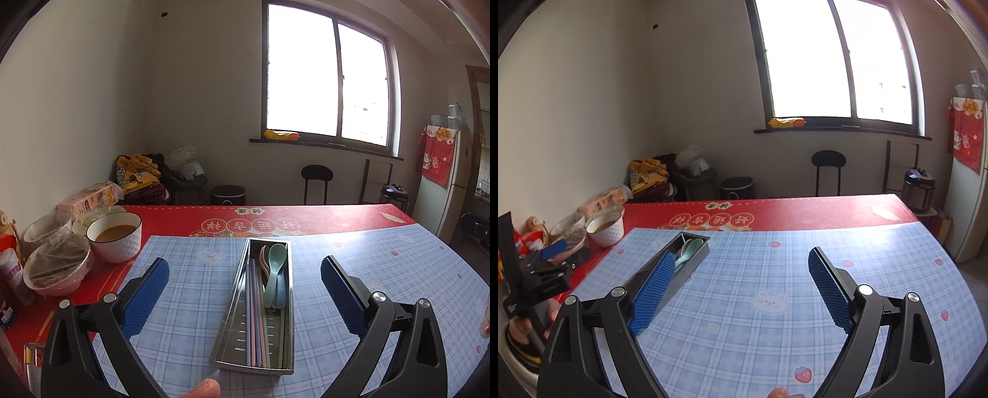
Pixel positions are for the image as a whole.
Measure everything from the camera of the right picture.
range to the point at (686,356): 21.5 cm.
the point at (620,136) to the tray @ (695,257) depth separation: 58.5 cm.
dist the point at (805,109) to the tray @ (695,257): 133.8 cm.
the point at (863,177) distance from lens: 123.0 cm.
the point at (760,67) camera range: 108.9 cm.
